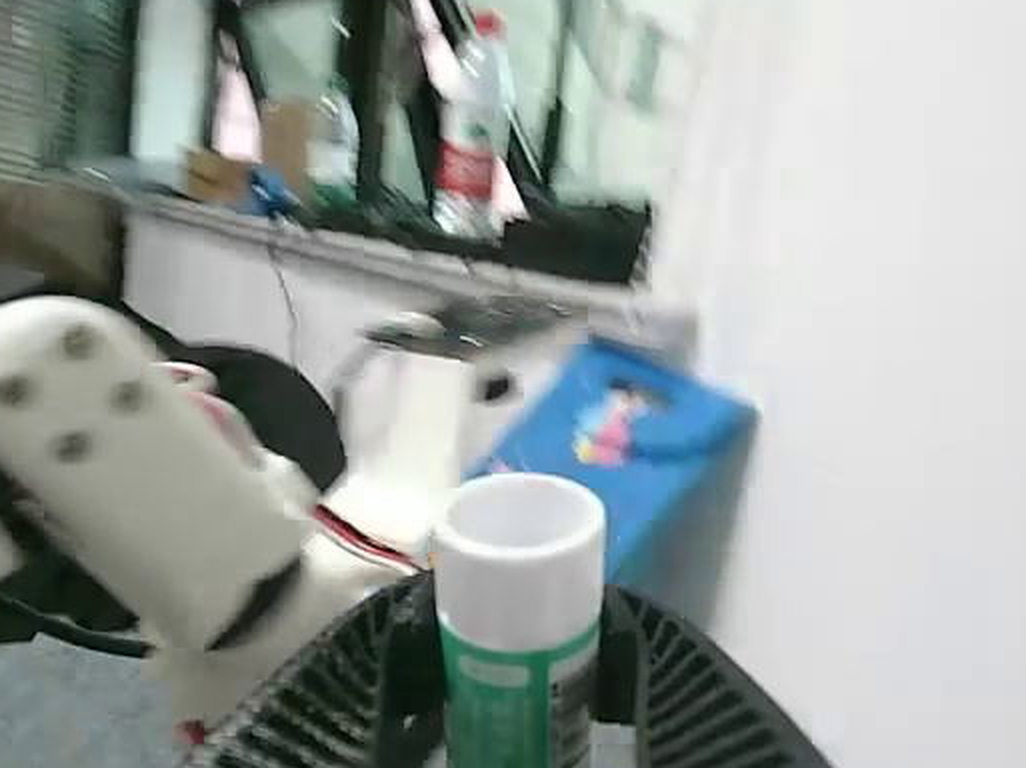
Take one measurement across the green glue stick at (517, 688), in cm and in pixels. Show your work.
Actual span ≈ 1.9 cm
Endpoints: (447, 688), (593, 688)
Apparent span = 593 − 447 = 146 px
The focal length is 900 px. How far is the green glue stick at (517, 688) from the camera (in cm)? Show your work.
Depth = focal length × actual span ÷ apparent span = 900 × 1.9 ÷ 146 = 11.7 cm
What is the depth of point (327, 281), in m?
1.494
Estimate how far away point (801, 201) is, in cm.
66.4
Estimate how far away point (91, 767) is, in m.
0.476
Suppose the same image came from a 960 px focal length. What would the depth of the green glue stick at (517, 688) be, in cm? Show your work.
Depth = focal length × actual span ÷ apparent span = 960 × 1.9 ÷ 146 = 12.5 cm
